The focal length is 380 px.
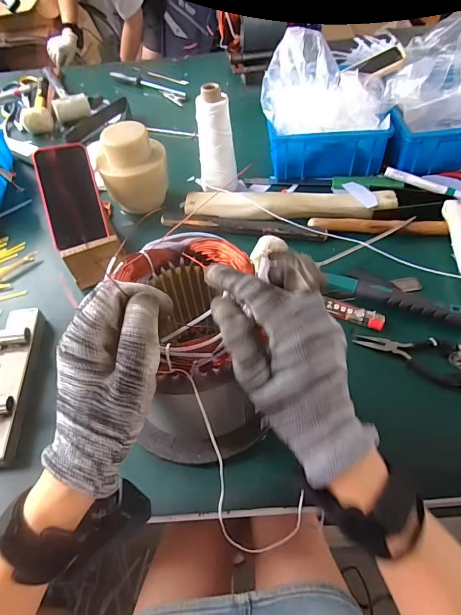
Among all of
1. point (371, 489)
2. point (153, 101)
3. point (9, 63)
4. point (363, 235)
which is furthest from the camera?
point (9, 63)

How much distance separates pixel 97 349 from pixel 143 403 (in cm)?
4.2

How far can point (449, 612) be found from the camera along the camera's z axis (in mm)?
227

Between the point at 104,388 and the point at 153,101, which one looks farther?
the point at 153,101

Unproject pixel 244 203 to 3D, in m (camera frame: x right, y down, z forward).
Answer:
(0.023, -0.167, 0.613)

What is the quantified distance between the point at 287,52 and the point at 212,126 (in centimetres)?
18.0

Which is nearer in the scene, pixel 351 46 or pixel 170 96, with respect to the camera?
pixel 170 96

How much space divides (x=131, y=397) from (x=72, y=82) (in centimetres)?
110.0

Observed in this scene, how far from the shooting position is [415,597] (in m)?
0.238

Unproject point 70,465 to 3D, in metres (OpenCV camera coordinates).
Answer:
(-0.093, 0.092, 0.222)

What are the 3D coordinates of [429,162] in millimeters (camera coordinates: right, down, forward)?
(329, -239, 629)

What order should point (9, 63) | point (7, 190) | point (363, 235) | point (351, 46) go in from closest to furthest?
point (363, 235), point (7, 190), point (351, 46), point (9, 63)

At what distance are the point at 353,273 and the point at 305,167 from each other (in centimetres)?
23.5

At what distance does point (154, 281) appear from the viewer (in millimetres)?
370

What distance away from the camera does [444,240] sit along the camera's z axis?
538 mm

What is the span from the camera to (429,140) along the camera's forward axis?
0.602 meters

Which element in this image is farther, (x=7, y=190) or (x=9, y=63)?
(x=9, y=63)

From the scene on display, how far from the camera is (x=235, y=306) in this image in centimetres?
25.3

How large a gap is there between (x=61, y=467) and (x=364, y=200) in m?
0.545

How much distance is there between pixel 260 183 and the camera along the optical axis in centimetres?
70.9

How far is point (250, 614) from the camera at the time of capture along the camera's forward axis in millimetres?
465

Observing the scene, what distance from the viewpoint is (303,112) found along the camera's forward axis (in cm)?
66.3

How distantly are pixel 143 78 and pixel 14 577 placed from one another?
1067 millimetres
